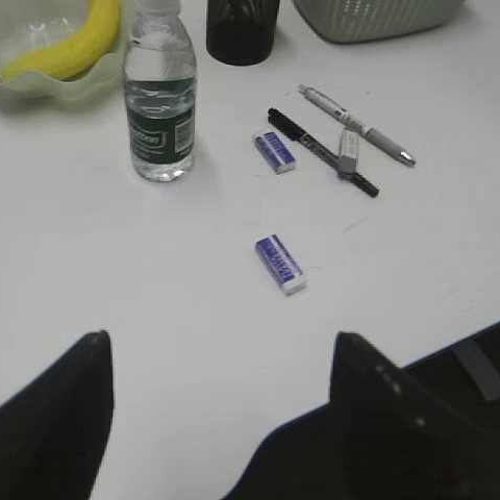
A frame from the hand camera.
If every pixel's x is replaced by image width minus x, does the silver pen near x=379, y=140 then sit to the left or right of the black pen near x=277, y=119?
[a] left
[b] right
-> a
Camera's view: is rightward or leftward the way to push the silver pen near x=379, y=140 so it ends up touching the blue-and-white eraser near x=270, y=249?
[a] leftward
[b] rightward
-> a
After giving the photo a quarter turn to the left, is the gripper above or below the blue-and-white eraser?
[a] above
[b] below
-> b
